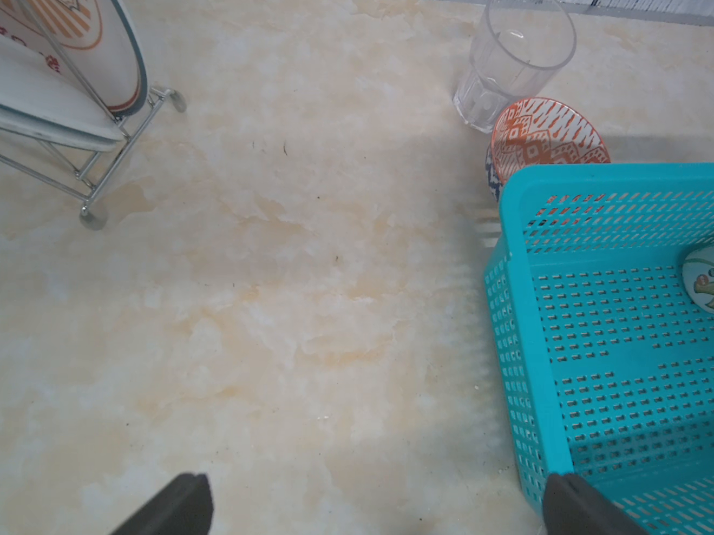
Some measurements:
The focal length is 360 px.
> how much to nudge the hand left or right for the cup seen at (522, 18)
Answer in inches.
Best guess: 5.5 inches to the right.
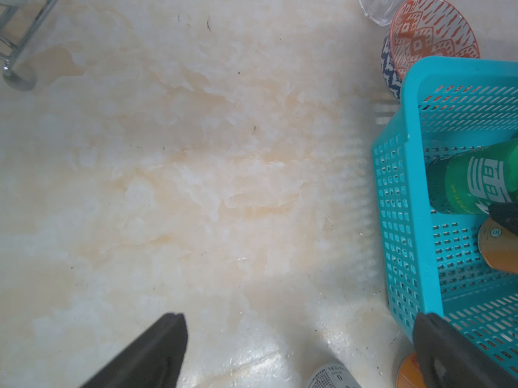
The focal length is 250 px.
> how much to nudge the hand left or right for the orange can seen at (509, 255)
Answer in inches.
Best guess: 9.5 inches to the right.
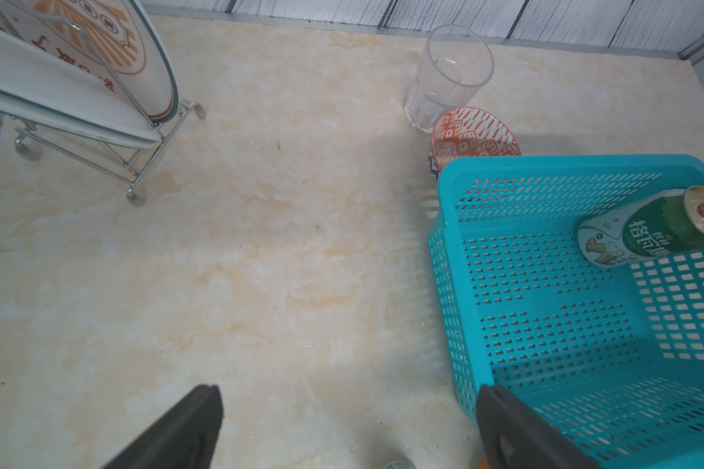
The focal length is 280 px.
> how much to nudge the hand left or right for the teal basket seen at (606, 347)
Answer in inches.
Best guess: 13.0 inches to the right.
